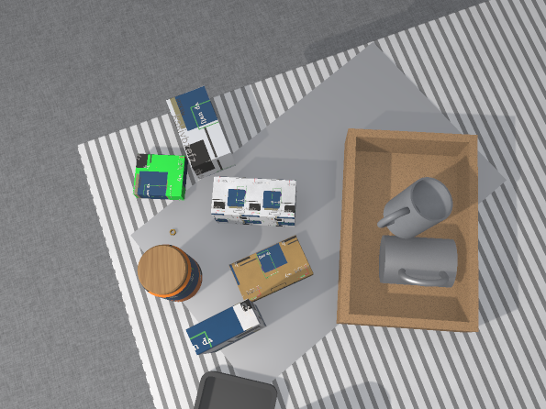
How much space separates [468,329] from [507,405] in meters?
0.154

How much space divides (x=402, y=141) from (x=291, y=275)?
0.902 feet

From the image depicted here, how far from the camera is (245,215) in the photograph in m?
0.906

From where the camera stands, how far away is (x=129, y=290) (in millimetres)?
967

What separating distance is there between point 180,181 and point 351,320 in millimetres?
354

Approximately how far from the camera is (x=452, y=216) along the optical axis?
96.7 centimetres

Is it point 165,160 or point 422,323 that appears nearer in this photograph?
point 422,323

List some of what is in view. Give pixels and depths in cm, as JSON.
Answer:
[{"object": "box", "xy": [161, 176], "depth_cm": 97.5}]

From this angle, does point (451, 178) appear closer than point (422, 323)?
No

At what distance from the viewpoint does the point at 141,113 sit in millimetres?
2001

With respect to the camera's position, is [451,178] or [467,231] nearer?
[467,231]

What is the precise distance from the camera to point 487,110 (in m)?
1.011

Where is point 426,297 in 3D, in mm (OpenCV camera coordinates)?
(243, 148, 940)

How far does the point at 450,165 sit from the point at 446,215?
0.174 metres

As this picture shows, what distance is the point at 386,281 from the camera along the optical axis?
0.900 meters

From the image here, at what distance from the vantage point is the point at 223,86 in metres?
2.011

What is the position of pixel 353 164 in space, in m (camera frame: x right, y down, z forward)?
(0.125, -0.062, 0.919)

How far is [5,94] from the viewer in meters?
2.036
